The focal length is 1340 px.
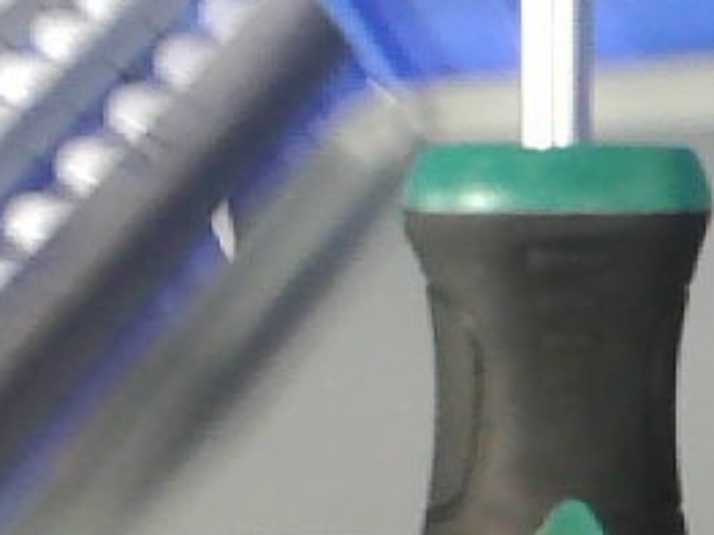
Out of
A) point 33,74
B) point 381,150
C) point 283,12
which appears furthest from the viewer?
point 33,74

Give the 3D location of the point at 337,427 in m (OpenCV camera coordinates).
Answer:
(-0.005, 0.044, 0.370)

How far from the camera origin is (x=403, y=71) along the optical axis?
1.595 ft

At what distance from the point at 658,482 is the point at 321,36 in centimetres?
51.8

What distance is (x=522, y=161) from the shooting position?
0.346ft

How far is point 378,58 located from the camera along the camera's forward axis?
1.606 feet

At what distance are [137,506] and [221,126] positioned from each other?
8.41 inches

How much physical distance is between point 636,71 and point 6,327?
0.267m

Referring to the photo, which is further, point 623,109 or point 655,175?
point 623,109

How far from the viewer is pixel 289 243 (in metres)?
0.451

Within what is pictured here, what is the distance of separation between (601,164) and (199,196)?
1.503 ft

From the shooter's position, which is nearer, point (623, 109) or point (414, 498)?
point (414, 498)

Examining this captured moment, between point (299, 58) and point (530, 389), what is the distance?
0.506 meters

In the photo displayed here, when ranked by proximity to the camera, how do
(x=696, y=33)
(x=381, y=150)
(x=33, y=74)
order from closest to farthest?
(x=696, y=33) < (x=381, y=150) < (x=33, y=74)

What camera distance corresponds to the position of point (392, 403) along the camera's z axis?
36.5 cm

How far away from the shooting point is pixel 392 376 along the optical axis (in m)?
0.373

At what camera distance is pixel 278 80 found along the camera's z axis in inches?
23.24

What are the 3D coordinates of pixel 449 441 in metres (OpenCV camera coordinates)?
(0.007, 0.014, 0.107)

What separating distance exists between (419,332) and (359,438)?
0.036 meters

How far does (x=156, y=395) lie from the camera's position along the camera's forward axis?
0.426 metres

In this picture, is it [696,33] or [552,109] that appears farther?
[696,33]

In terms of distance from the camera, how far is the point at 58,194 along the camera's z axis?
60.9cm

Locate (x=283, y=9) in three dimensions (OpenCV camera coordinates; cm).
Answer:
(-3.1, -11.1, 59.2)
